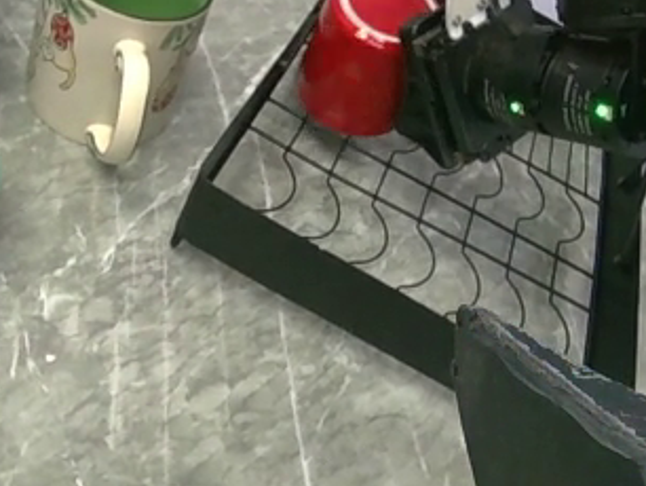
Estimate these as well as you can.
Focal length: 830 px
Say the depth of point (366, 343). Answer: approximately 21 inches
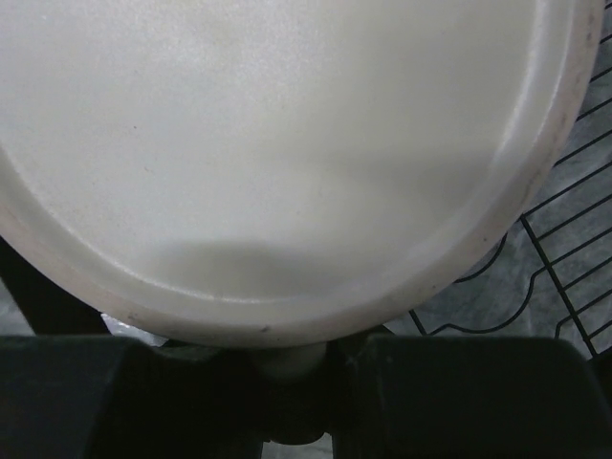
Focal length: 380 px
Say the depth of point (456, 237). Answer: approximately 3 inches
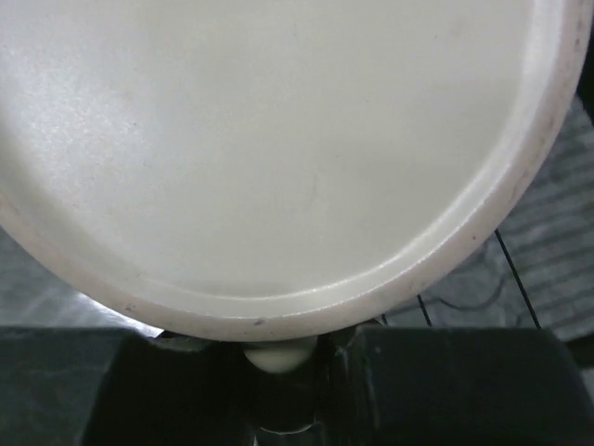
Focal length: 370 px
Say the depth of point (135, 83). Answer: approximately 2 inches
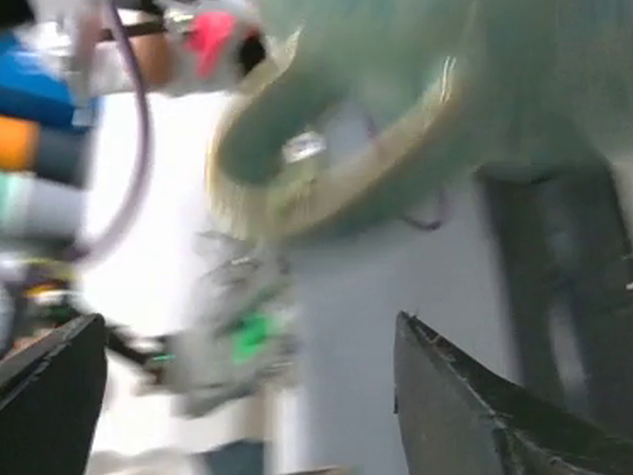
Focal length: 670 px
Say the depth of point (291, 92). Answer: approximately 5 inches
